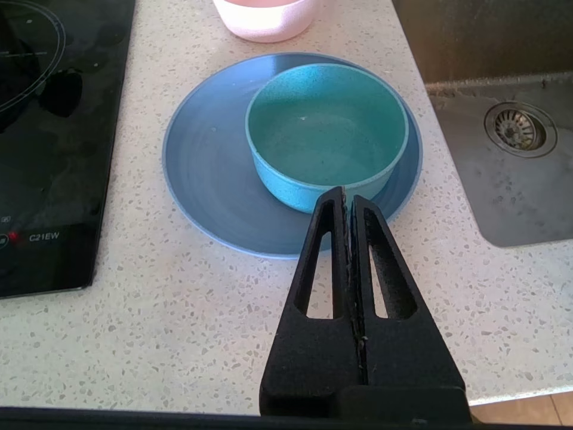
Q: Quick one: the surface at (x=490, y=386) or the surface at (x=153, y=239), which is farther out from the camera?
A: the surface at (x=153, y=239)
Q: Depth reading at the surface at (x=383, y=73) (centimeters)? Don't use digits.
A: thirty-seven centimetres
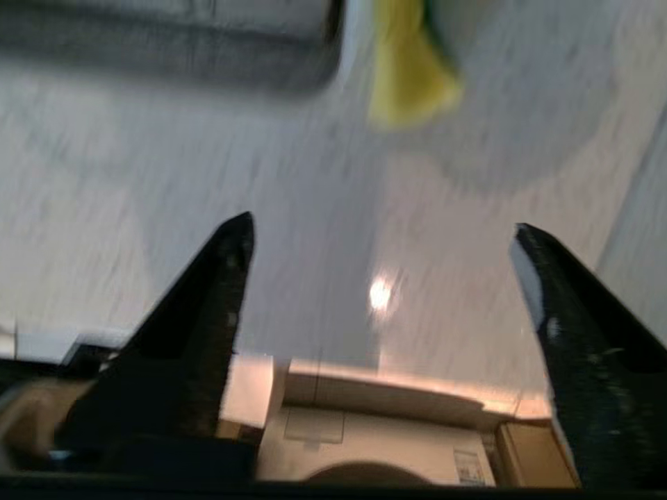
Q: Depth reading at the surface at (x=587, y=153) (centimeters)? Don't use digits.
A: fifteen centimetres
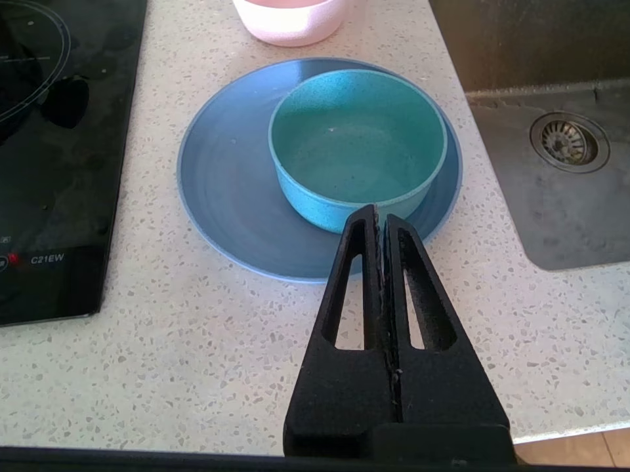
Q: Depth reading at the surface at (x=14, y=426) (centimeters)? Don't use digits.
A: twenty-four centimetres
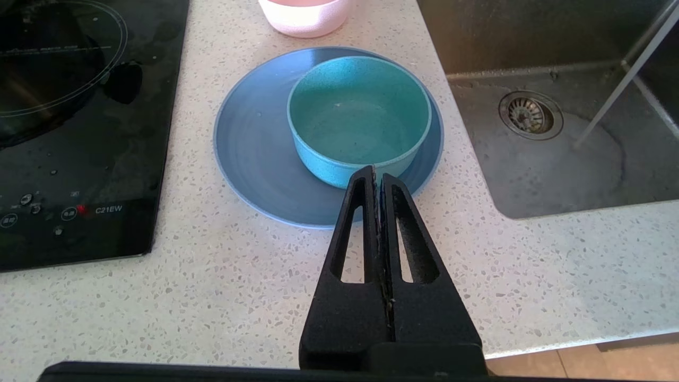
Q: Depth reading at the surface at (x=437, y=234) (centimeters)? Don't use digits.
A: twenty-seven centimetres
